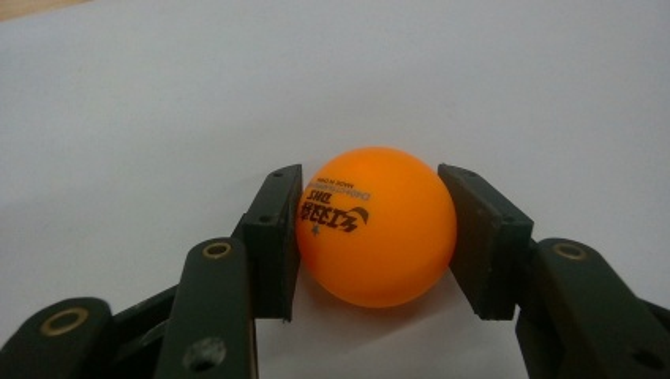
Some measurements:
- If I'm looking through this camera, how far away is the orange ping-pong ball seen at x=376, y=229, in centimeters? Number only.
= 6.3
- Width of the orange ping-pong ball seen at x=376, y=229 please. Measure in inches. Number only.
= 1.3
